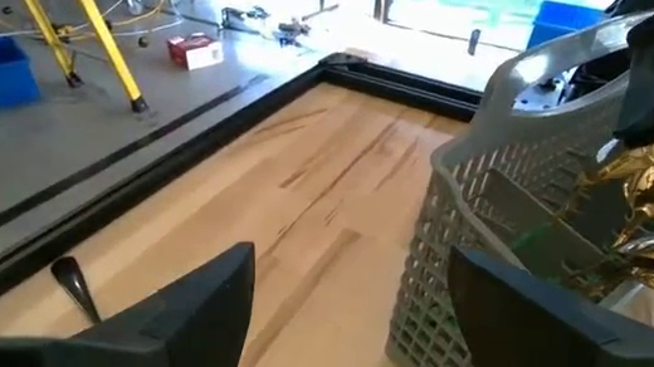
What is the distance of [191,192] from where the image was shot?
41.7cm

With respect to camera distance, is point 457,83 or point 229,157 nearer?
point 229,157

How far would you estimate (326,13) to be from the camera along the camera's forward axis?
11.177 feet

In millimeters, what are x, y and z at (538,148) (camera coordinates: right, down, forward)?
(135, -22, 266)

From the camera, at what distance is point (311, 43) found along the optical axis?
10.034 ft

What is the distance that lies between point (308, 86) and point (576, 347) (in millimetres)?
602

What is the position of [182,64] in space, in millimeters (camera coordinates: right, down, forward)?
(-914, -752, 2563)

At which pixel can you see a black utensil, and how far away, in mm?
(74, 287), 313 mm

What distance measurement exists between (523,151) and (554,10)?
261.1 centimetres

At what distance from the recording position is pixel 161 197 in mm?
407

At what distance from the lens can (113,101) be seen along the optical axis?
2.139 meters

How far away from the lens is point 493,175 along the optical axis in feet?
0.795

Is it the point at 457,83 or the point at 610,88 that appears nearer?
the point at 610,88

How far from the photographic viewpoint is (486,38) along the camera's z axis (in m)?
3.112

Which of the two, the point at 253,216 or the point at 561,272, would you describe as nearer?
the point at 561,272

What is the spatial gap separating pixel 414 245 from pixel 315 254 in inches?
5.94

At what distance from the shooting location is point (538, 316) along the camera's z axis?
2.74 inches

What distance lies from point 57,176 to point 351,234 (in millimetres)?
1644
